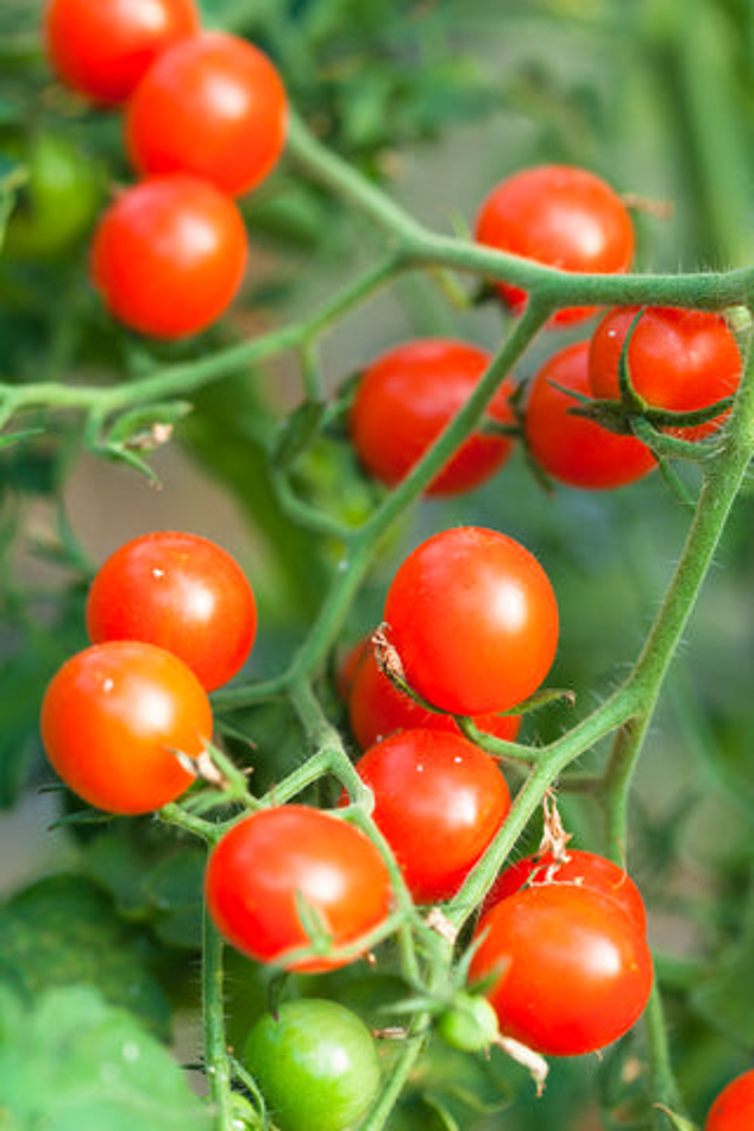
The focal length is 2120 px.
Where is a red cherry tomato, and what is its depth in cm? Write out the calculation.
Position in the image: (293, 877)
Edges: (206, 884), (389, 882)
Span in pixels = √((389 − 206)² + (884 − 882)²) = 183 px
Real span ≈ 2.5 cm
Distance from the camera = focal length × real span / span in pixels = 2120 × 2.5 / 183 = 29.0 cm
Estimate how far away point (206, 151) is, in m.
0.419
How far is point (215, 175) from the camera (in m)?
0.425
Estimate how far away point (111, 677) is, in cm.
31.3
